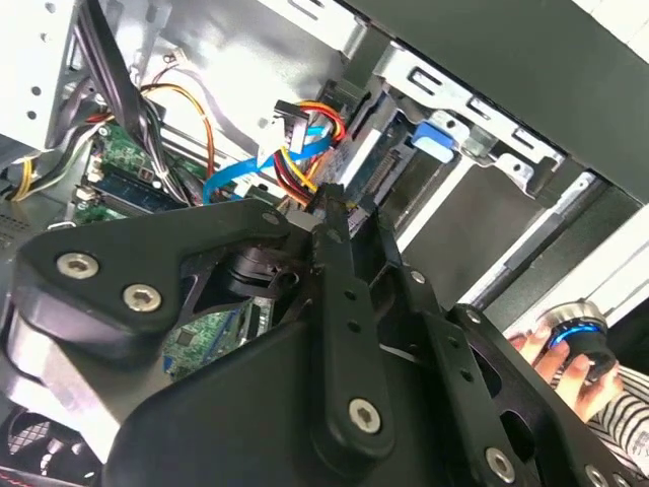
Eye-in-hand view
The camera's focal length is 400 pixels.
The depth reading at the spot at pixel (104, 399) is 60 mm.
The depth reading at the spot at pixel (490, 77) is 133 mm.
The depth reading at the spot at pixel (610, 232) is 166 mm.
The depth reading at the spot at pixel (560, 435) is 84 mm.
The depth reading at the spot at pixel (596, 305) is 421 mm.
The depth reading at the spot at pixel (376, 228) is 144 mm.
